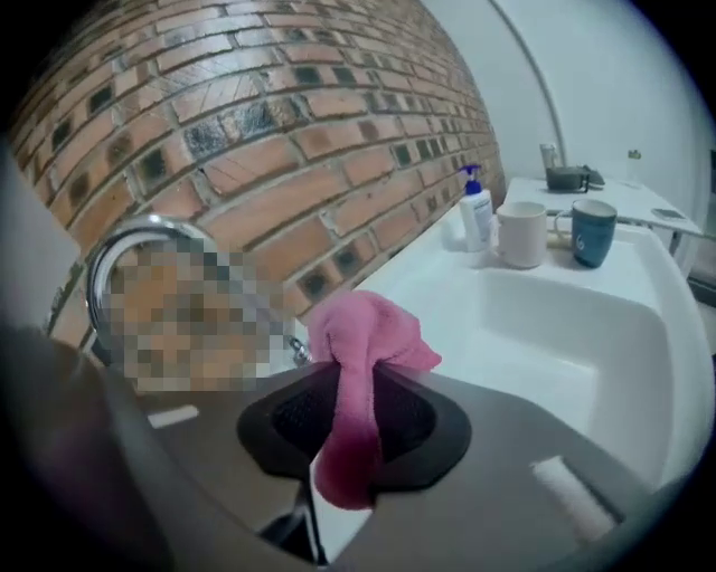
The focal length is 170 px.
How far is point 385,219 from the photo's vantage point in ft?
0.957

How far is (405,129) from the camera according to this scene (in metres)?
0.276

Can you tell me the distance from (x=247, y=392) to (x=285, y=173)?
0.764 feet

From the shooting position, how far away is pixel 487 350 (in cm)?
22.3

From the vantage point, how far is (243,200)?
166 millimetres

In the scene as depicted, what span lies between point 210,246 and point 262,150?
0.481ft

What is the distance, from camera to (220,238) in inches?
6.34

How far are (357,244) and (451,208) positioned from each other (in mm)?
329

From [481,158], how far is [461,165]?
25.6 centimetres

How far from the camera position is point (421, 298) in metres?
0.274

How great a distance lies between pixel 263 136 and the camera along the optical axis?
0.157m

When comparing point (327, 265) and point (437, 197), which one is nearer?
point (327, 265)

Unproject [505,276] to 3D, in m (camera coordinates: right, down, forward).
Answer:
(0.248, -0.011, 0.235)

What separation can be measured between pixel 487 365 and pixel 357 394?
238 millimetres

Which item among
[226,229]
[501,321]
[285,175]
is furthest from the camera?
[501,321]

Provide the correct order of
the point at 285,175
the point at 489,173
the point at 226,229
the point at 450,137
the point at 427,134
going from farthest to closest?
1. the point at 489,173
2. the point at 450,137
3. the point at 427,134
4. the point at 285,175
5. the point at 226,229

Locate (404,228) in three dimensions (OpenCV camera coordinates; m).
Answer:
(0.091, -0.109, 0.323)

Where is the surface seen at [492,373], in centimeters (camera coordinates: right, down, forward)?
(20.5, 14.0, 20.1)

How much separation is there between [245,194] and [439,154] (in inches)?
17.62

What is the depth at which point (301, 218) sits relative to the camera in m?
0.211

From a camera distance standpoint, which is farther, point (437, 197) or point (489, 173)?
point (489, 173)

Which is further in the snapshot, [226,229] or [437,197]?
[437,197]

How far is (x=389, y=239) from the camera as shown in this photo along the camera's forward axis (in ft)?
1.007
